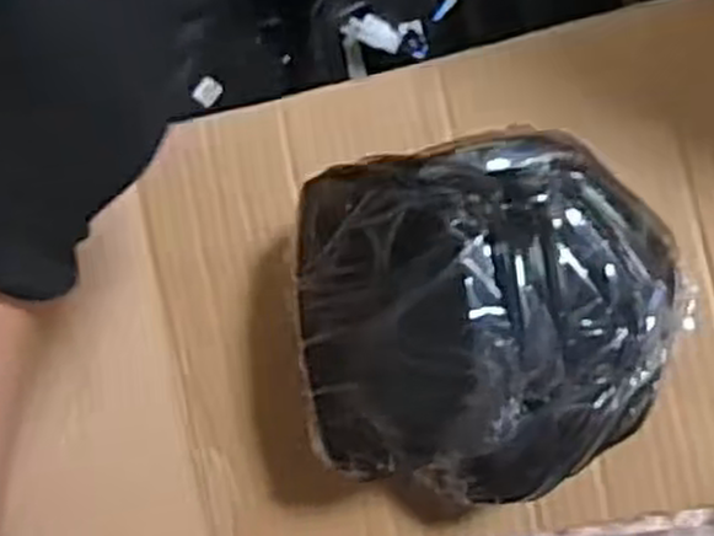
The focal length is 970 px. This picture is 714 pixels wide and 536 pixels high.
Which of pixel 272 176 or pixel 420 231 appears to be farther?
pixel 272 176

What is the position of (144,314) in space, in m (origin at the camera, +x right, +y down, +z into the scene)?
(-0.100, 0.022, 0.455)

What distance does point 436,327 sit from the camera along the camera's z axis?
34.1 cm

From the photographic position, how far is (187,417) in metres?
0.46

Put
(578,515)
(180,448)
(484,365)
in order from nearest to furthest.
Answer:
(484,365) < (578,515) < (180,448)

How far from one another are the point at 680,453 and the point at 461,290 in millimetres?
142

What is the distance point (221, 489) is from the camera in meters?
0.45

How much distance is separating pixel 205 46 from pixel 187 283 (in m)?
0.33

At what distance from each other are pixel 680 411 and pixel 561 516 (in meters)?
0.07

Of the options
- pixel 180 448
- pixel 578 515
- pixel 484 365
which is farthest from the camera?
pixel 180 448

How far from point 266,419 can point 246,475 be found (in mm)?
28

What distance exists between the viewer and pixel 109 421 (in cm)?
44.8

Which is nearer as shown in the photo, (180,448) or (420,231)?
(420,231)

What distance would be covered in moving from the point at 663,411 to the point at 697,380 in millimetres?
19

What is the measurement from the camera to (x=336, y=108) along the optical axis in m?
0.45

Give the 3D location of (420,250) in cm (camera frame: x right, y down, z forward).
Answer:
(2.3, -0.6, 34.3)

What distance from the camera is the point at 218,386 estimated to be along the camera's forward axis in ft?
1.49

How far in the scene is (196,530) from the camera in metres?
0.45

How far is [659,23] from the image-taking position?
0.42 metres

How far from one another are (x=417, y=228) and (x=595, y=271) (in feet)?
0.22

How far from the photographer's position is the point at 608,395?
0.35 metres

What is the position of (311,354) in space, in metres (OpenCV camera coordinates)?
(-0.017, 0.033, 0.369)
